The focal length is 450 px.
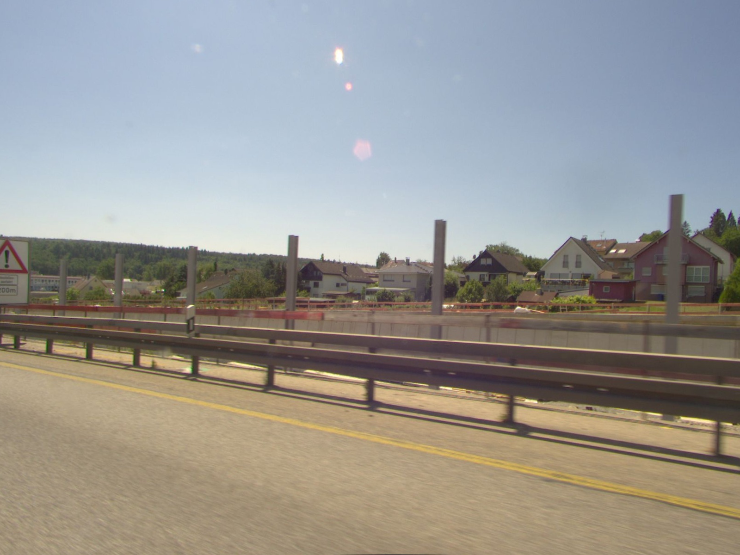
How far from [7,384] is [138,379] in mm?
1910

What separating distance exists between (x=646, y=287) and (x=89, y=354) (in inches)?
2918

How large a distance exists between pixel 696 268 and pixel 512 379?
49854 mm

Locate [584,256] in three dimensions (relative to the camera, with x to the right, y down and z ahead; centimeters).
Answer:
(3591, -338, 7426)

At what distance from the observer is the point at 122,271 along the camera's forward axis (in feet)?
65.2

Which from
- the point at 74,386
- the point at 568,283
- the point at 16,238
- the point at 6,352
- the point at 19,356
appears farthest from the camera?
the point at 568,283

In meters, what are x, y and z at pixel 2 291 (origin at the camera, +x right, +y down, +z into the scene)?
(-11.22, 0.42, 14.46)

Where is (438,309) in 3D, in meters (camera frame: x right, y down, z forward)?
(1.71, 0.77, 11.12)

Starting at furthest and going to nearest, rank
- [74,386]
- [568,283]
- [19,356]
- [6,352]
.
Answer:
[568,283], [6,352], [19,356], [74,386]

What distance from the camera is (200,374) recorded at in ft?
28.0

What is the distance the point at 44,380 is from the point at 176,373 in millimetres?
2045

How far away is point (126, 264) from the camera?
20.0 metres

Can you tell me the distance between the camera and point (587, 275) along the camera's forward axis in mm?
73928

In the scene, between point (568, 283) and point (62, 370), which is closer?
point (62, 370)

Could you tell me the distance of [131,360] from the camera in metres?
10.3

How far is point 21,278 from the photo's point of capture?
14894 millimetres

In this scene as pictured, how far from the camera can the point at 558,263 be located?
77111 millimetres

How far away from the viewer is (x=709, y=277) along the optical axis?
6177 centimetres

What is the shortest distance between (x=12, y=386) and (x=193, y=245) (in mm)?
9823

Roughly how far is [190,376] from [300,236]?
6.58 m

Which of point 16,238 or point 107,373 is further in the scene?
point 16,238

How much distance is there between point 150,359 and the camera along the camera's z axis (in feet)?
34.4

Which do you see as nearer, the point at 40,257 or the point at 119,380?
the point at 119,380
